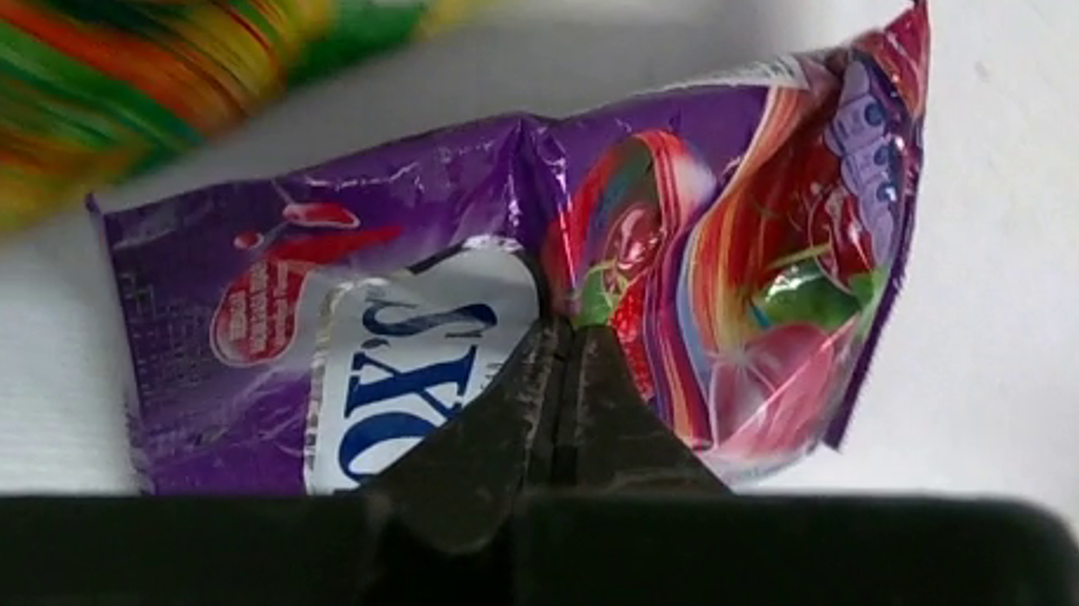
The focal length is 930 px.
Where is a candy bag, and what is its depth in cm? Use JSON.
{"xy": [321, 312], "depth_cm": 13.8}
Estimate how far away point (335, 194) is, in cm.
13.3
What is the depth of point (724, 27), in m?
0.195
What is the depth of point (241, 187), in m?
0.132
